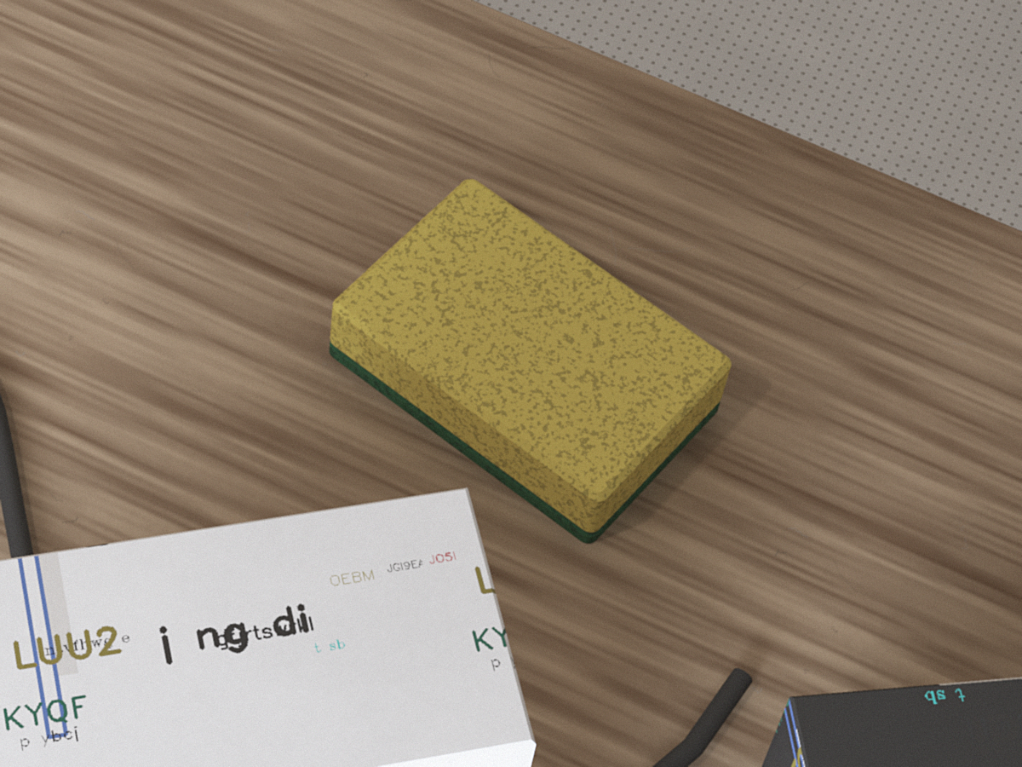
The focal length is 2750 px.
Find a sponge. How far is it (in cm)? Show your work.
Pixel: (528, 359)
Edge pixels: (387, 251), (670, 461)
Span in the image = sqrt((670 - 387)**2 + (461 - 251)**2) = 352 px
Actual span ~ 11.1 cm
Depth = focal length * actual span / span in the image = 2750 * 11.1 / 352 = 86.7 cm
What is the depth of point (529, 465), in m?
0.838
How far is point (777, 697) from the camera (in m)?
0.826
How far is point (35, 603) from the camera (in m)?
0.573
